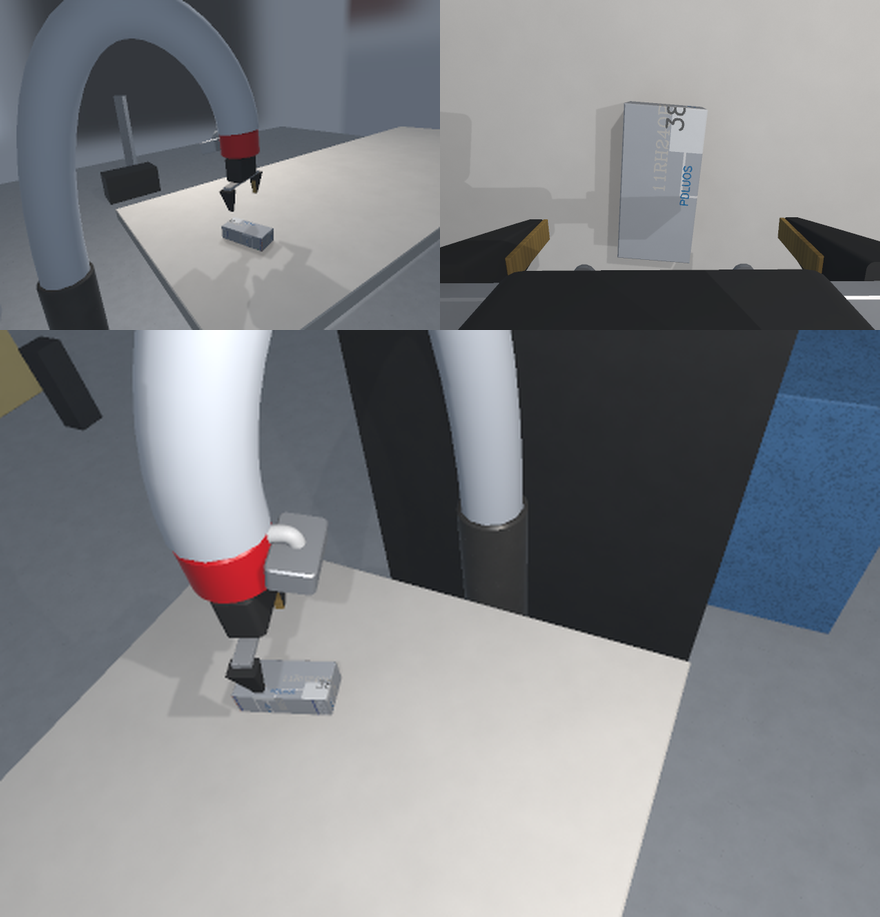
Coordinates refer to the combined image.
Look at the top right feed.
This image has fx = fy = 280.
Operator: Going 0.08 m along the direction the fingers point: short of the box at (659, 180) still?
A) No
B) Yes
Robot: A)
